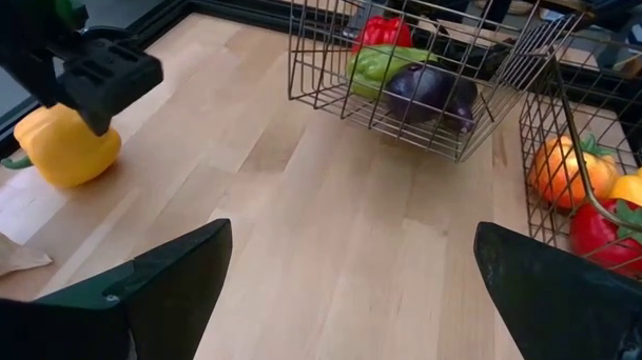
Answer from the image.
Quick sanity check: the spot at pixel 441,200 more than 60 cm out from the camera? No.
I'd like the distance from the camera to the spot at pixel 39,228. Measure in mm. Roughly 311 mm.
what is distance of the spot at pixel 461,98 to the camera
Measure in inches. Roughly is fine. Roughly 13 in.
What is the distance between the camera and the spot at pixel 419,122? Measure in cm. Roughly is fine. Roughly 36 cm.
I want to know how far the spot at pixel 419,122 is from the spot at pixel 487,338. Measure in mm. Roughly 212 mm.
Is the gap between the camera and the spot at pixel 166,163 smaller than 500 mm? Yes.
